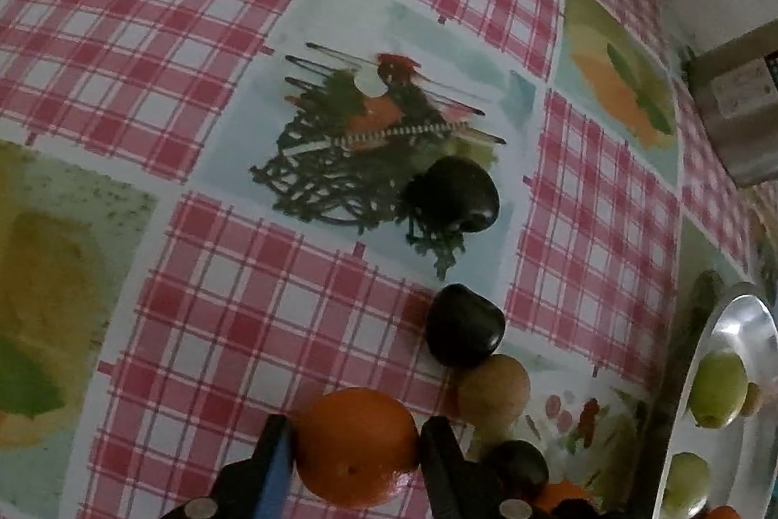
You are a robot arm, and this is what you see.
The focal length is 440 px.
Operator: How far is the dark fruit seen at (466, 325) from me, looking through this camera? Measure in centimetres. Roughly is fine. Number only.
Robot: 13
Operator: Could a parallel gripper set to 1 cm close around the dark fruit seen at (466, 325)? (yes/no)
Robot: No.
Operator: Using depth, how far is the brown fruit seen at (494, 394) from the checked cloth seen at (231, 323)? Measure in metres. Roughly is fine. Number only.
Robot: 0.09
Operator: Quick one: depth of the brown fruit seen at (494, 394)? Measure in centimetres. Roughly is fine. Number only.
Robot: 13
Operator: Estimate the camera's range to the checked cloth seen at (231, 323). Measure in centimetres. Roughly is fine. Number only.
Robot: 13
